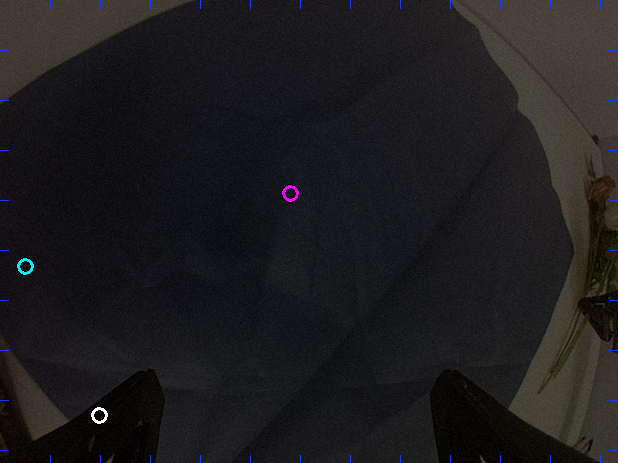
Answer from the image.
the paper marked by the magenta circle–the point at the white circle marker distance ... 17.8 centimeters
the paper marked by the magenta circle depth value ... 22.0 centimeters
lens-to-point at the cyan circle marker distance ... 14.7 centimeters
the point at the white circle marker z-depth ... 6.2 centimeters
